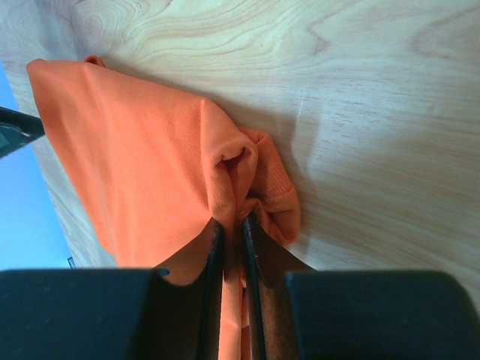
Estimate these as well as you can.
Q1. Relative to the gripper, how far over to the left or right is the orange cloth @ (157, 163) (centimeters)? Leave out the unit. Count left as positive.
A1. 4.4

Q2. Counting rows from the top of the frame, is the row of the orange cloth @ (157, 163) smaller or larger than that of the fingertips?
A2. Smaller

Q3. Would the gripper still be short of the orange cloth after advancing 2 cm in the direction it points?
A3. Yes

